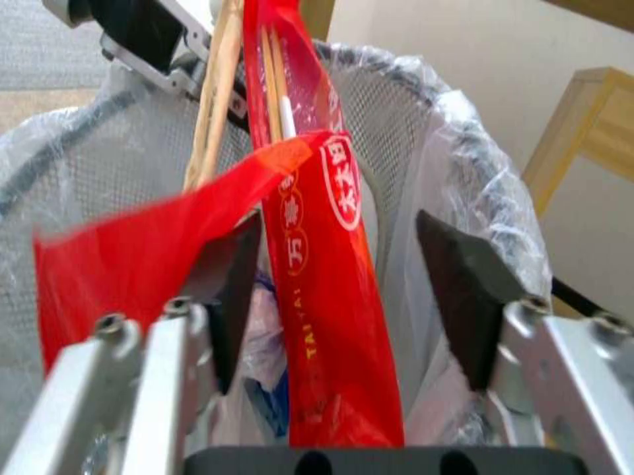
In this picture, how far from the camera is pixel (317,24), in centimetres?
That's 91.8 centimetres.

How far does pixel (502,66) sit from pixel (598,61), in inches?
Around 9.0 inches, point to point.

